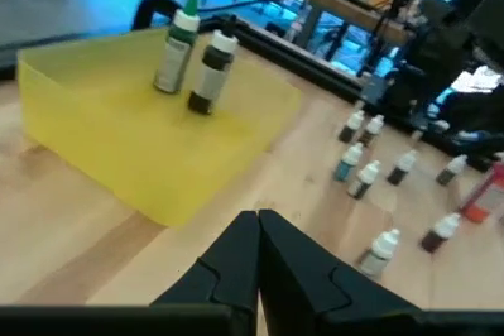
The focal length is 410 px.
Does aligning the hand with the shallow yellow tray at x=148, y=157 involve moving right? no
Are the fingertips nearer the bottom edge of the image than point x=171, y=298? No.
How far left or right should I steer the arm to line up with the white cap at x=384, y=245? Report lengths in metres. Roughly 0.128 metres right.
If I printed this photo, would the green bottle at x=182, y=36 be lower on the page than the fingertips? No.
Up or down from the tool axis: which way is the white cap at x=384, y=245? You'd move down.
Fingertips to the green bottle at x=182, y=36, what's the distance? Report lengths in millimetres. approx 396 millimetres
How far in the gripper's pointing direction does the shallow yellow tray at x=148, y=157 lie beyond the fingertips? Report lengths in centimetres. Approx. 18.4 centimetres.
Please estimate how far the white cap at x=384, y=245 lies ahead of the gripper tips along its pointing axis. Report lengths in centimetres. It's 20.7 centimetres.
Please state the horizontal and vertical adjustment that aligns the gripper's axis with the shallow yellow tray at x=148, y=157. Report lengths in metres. Shift 0.065 metres left and 0.045 metres down.
